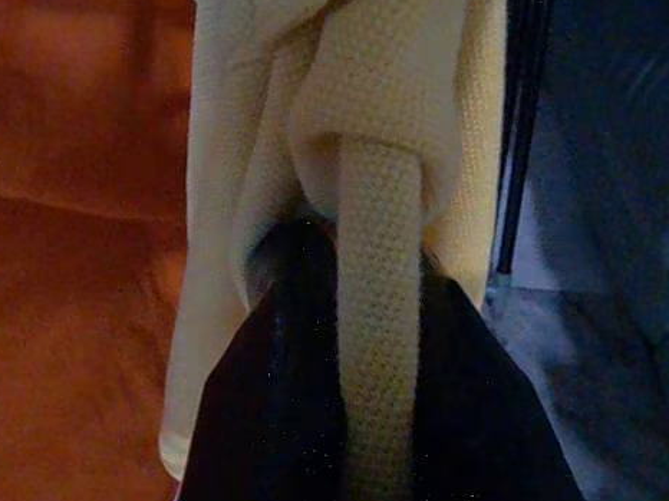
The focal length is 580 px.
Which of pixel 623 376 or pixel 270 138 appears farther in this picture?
pixel 623 376

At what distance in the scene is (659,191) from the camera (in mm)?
527

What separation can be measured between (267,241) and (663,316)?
64.7 cm

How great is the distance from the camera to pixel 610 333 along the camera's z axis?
2.455ft

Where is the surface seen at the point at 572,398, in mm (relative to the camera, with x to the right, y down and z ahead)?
(285, 178, 717)

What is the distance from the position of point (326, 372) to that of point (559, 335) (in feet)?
2.485

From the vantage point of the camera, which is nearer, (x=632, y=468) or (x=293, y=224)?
(x=293, y=224)

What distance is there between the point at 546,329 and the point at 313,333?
756 mm

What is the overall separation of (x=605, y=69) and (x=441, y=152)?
0.622 metres

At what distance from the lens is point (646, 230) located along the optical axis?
56.9 centimetres

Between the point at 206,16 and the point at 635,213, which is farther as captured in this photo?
the point at 635,213

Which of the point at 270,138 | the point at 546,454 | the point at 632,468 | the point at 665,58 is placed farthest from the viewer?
the point at 632,468

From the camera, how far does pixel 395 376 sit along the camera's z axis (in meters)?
0.060

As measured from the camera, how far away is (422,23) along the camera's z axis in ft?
0.207

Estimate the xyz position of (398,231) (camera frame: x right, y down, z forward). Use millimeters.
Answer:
(7, -2, 61)

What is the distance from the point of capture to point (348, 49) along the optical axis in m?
0.062

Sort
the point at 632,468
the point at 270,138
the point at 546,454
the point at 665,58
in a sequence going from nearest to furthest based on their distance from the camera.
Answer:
the point at 546,454 → the point at 270,138 → the point at 665,58 → the point at 632,468

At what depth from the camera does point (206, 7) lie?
0.275ft

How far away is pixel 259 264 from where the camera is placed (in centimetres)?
8.3

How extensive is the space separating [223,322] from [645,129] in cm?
54.2

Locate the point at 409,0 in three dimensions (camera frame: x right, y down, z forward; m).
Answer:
(0.008, -0.027, 0.062)

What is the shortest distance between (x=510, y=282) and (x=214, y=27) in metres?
0.741

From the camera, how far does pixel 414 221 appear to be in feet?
0.203
